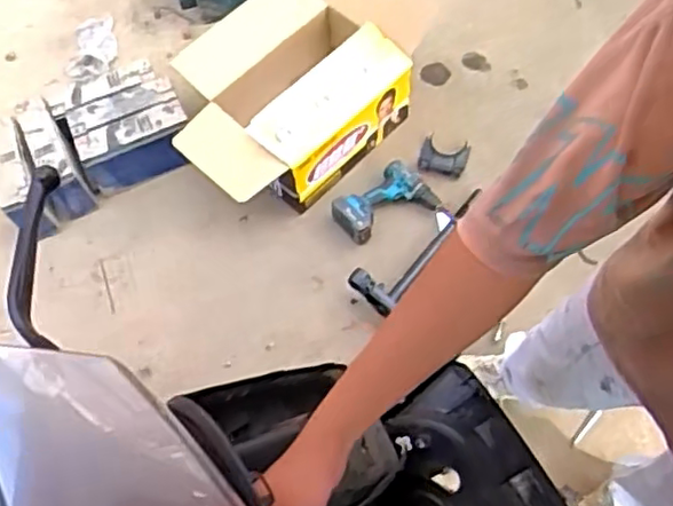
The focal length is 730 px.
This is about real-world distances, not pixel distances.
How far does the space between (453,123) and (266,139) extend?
527mm

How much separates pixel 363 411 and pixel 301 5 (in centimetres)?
149.7

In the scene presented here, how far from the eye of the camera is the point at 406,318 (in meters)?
0.562

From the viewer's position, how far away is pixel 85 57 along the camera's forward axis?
214.1 centimetres

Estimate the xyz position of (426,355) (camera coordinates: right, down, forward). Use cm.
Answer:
(6.9, 7.9, 56.2)

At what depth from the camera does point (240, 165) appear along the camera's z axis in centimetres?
163.9

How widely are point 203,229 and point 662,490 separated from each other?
1.175m

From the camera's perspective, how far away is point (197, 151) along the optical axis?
169.2cm

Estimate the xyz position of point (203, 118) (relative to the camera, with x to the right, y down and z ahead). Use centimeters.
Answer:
(-31.4, -31.7, 171.7)

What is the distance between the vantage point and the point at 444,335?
560 millimetres

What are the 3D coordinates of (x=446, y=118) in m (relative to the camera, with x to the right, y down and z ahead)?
(0.286, -0.348, 1.888)

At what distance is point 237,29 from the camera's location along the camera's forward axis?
1.846 meters

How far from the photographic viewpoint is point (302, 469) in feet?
1.791

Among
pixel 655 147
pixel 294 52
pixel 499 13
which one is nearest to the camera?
pixel 655 147

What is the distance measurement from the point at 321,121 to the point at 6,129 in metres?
0.855

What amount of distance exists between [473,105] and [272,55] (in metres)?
0.531

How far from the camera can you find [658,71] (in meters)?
0.458

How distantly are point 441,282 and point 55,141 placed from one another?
1524mm

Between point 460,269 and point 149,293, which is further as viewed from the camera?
point 149,293

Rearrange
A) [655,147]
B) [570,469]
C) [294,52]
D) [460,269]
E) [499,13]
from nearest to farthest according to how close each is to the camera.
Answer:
1. [655,147]
2. [460,269]
3. [570,469]
4. [294,52]
5. [499,13]

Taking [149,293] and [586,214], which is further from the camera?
[149,293]

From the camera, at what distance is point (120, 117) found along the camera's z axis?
1.802m
